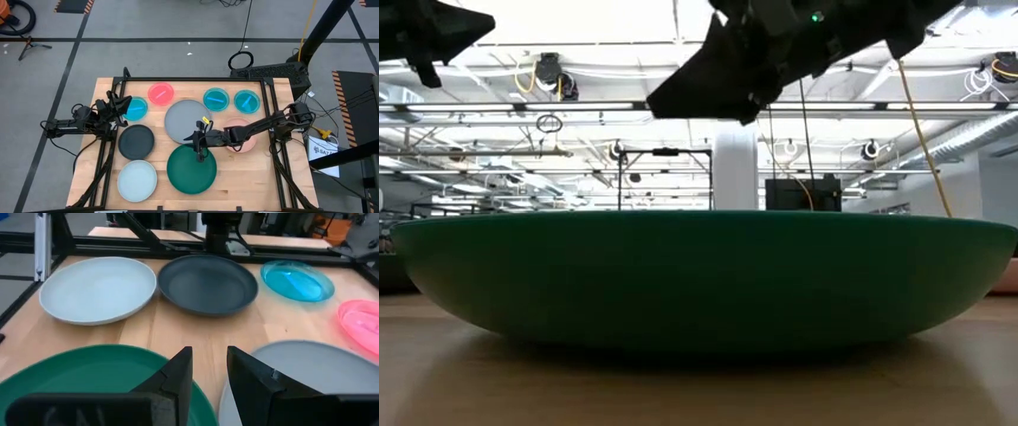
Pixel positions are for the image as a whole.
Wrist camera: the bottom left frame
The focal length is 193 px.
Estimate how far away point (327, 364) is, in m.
0.264
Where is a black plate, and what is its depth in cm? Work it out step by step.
Position in the image: (207, 282)
Endpoints: (159, 272), (255, 296)
Apparent size = √((255 − 159)² + (296 − 272)²) = 99 px
Actual size ≈ 19.2 cm
Depth = focal length × actual size / apparent size = 193 × 19.2 / 99 = 37.4 cm
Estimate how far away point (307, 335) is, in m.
0.319
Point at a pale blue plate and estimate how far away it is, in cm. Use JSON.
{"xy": [98, 288], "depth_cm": 37.0}
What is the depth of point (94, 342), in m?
0.285
